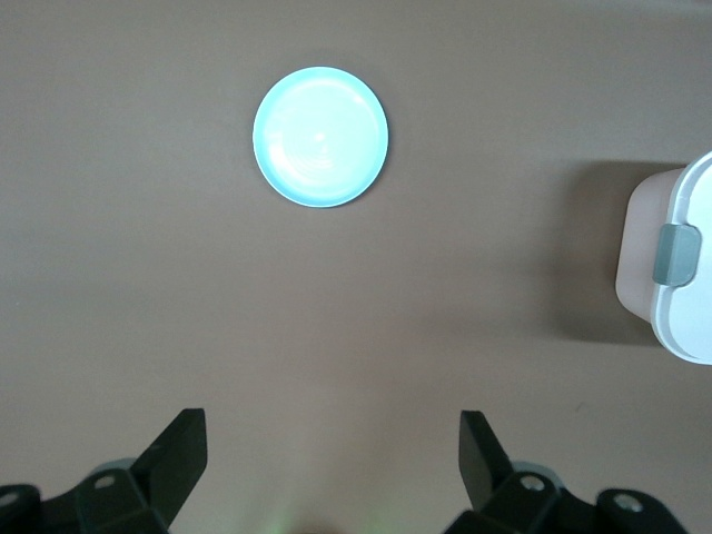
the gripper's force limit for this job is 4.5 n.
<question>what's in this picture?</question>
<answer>a round light blue plate and part of a white container with a grey clip sit on a plain greyish surface, with two black gripper fingers at the bottom.</answer>
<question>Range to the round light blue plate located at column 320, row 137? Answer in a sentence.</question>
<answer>Looking through the camera, the round light blue plate located at column 320, row 137 is about 0.597 meters away.</answer>
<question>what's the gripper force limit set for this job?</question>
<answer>the gripper force limit is 4.5 n.</answer>
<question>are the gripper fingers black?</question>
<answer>yes, they're black</answer>
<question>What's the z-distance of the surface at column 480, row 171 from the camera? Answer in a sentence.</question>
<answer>The surface at column 480, row 171 appears at a camera distance of 0.599 meters.</answer>
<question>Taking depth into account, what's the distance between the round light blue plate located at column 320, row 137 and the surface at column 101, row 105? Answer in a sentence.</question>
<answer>The round light blue plate located at column 320, row 137 and the surface at column 101, row 105 are 0.322 meters apart.</answer>
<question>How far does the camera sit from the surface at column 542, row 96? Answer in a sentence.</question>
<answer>The distance between the lens and the surface at column 542, row 96 is 0.578 meters.</answer>
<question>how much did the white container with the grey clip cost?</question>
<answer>i can't tell its price from the photo.</answer>
